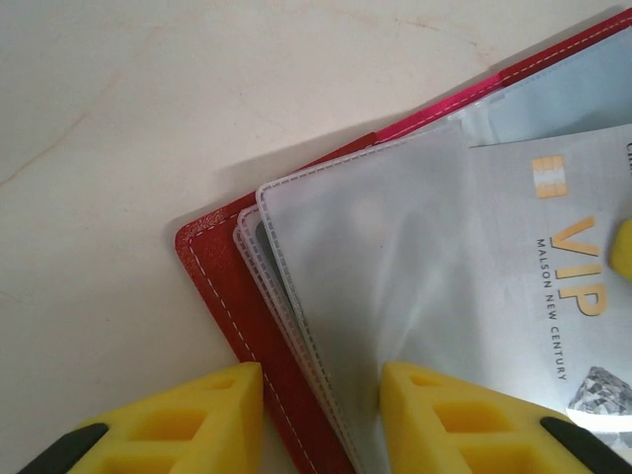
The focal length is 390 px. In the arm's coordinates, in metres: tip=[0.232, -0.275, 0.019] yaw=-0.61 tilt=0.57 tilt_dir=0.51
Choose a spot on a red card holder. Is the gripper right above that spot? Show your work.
Red card holder: pixel (209, 256)
Going straight down, the gripper lands at: (323, 380)
Gap right in the picture ≈ -0.027 m
Gap up in the picture ≈ 0.030 m
Picture right, in the arm's axes = (cos(yaw), sin(yaw)) = (cos(-0.61), sin(-0.61)) = (0.820, -0.573)
Picture up, in the arm's axes = (-sin(yaw), cos(yaw)) = (0.573, 0.820)
Move = gap right × picture right + gap up × picture up = -0.027 × (0.820, -0.573) + 0.030 × (0.573, 0.820) = (-0.005, 0.040) m
New position = tip + move = (0.232, -0.275) + (-0.005, 0.040) = (0.227, -0.235) m
Distance to move = √((-0.005)² + 0.040²) = 0.040 m
Lined up (within 0.02 m)? 0.040 ≥ 0.02, so no
